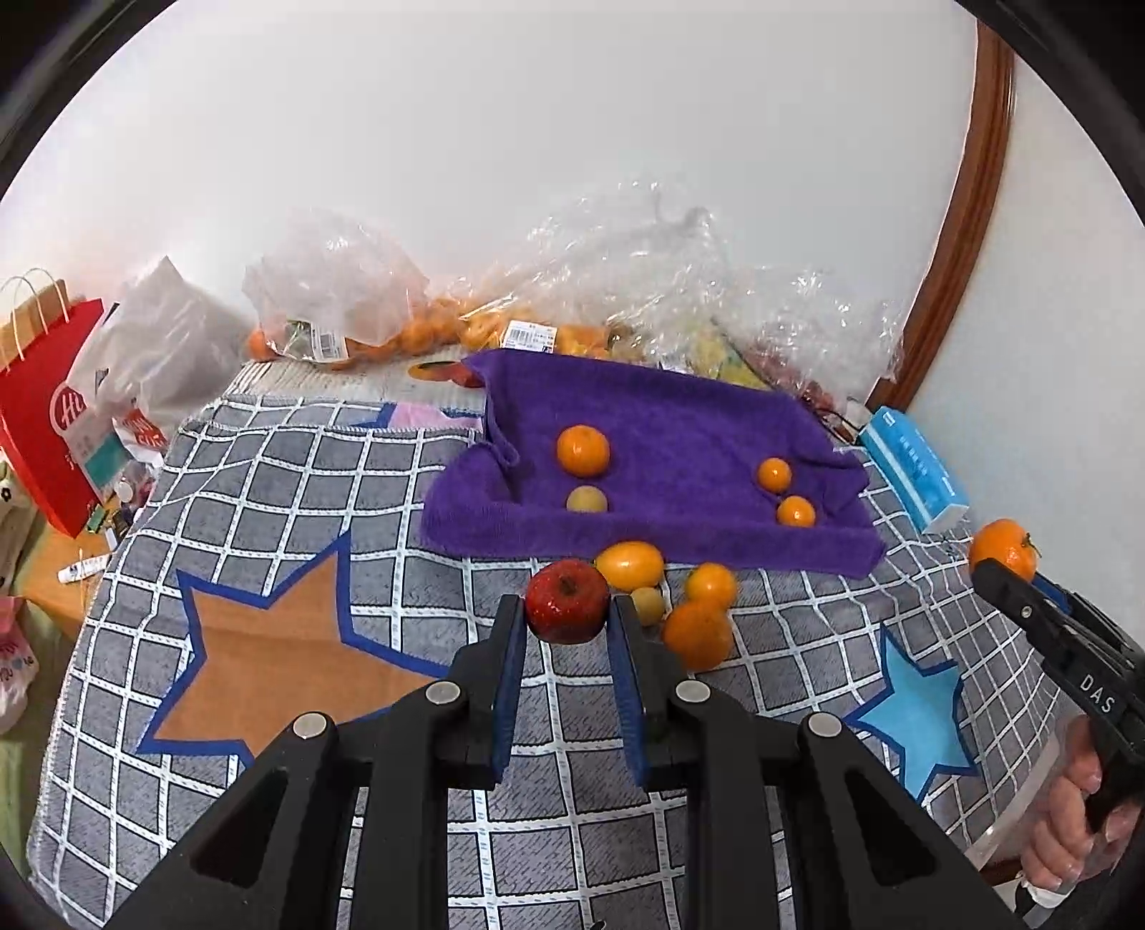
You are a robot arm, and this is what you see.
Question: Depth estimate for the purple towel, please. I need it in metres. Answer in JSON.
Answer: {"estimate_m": 0.398}

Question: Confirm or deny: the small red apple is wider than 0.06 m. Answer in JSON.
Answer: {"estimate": false}

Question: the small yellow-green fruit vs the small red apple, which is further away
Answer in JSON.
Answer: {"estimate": "small yellow-green fruit"}

